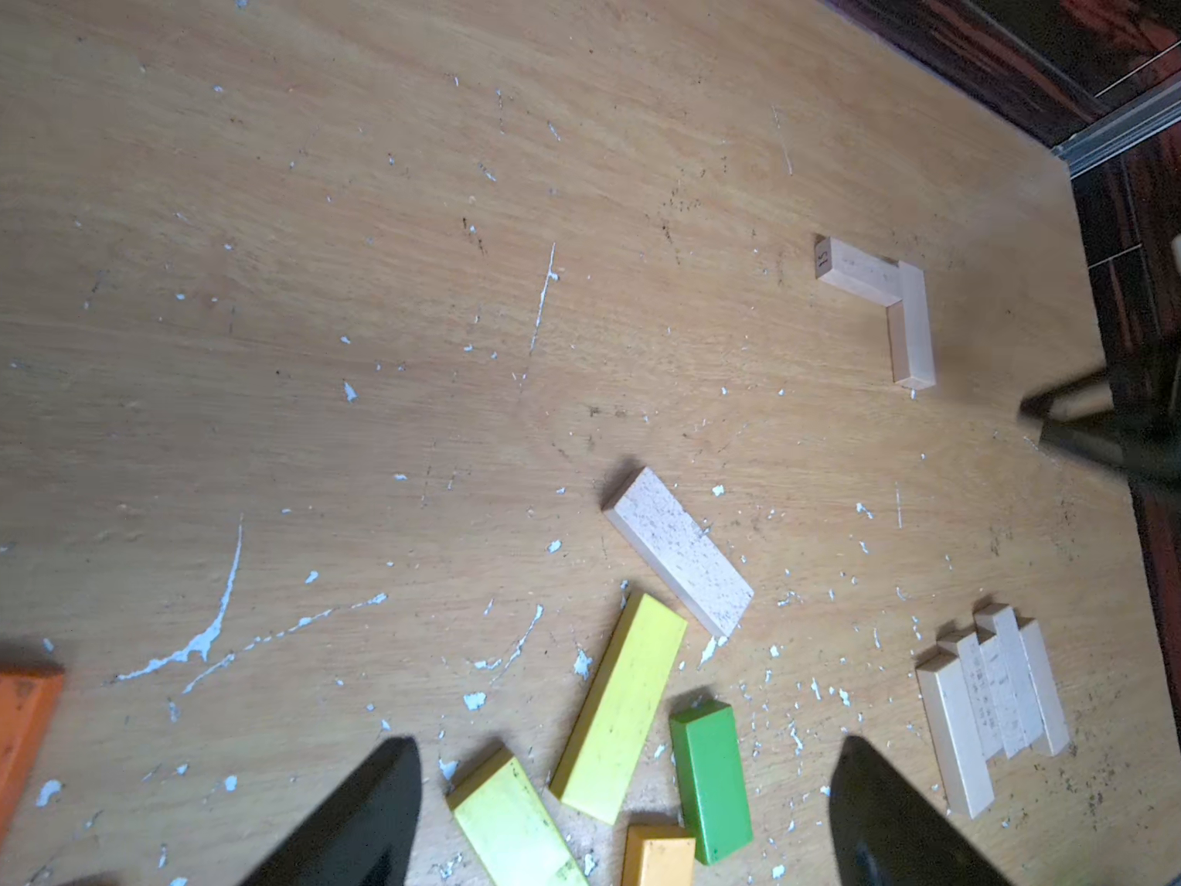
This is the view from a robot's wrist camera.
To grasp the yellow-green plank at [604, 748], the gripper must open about 3 centimeters.
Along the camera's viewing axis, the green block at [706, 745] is 25 centimeters out.
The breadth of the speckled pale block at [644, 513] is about 3 centimeters.
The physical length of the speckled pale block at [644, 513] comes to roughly 9 centimeters.
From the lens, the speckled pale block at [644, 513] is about 26 centimeters away.
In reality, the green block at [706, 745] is 3 centimeters wide.
